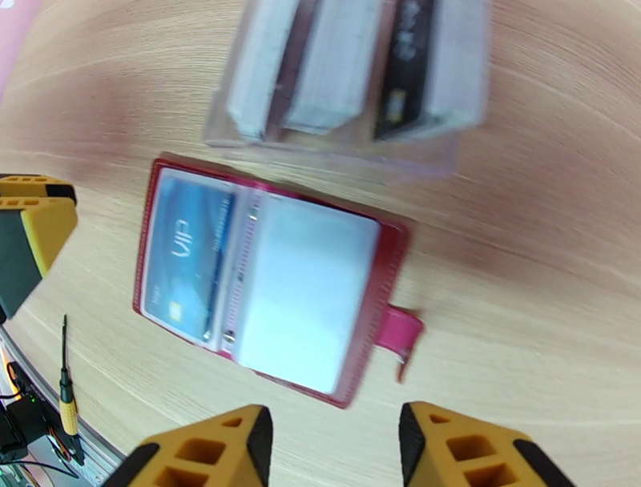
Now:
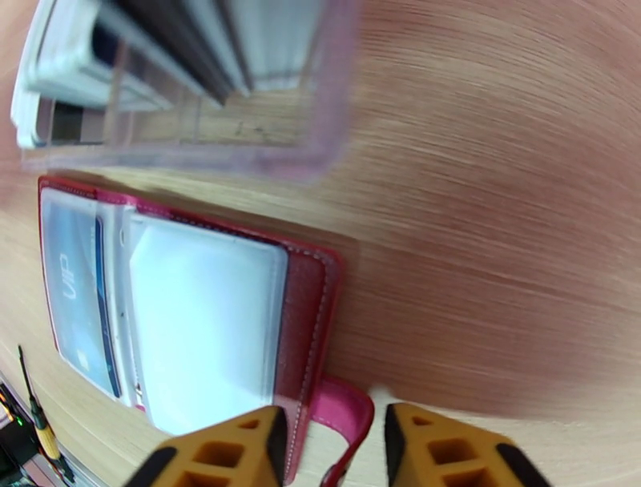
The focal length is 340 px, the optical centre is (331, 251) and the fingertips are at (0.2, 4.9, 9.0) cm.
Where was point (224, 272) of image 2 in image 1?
[337, 236]
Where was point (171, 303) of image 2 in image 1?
[289, 258]
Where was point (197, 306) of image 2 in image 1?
[312, 260]
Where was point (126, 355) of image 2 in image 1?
[226, 305]
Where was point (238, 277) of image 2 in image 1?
[346, 240]
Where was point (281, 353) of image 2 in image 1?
[365, 300]
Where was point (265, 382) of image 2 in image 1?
[351, 324]
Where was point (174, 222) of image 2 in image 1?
[305, 201]
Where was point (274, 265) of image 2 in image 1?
[371, 233]
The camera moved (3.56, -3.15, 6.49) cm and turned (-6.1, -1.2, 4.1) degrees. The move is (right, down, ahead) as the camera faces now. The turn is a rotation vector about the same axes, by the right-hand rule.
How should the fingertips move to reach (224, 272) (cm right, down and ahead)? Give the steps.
Match in image 1: (337, 236)
Lens distortion: small
Without the rotation = (337, 236) rotated by (6.1, 1.2, -4.1) degrees = (342, 199)
Parallax in x = 342 - 224 = 118 px
Pixels from centre = 342 - 331 = 11 px
Depth = (focal length × move right - pixels from centre × move ahead) / parallax = (340 × 3.56 - 11 × 6.49) / 118 = (1210.4 - 71.39) / 118 = 1139.01 / 118 = 9.7 cm
Right of the camera ≈ -3.2 cm
Down from the camera ≈ 0.6 cm
Offset = (right, down, depth) - fingertips = (-3.2, 0.6, 9.7) - (0.2, 4.9, 9.0) = (-3.4, -4.3, 0.7) cm
Between the fingers? no
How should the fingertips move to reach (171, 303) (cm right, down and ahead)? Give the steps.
Match in image 1: (289, 258)
Lens distortion: too large to triangulate
Depth ≈ 10.2 cm
Right of the camera ≈ -5.3 cm
Down from the camera ≈ 1.7 cm
Offset = (right, down, depth) - fingertips = (-5.3, 1.7, 10.2) - (0.2, 4.9, 9.0) = (-5.5, -3.2, 1.2) cm
Between the fingers? no
